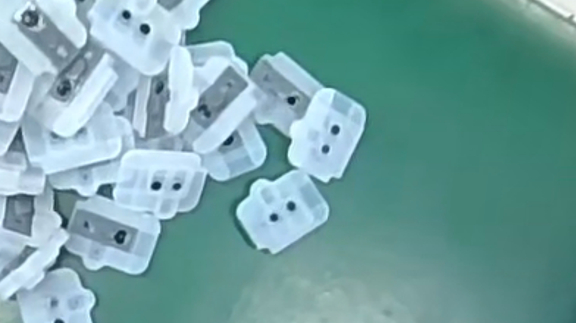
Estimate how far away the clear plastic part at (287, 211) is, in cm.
22.3
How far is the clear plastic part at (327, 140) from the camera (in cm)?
22.3
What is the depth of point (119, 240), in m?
0.214
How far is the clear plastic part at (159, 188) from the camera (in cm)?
21.3
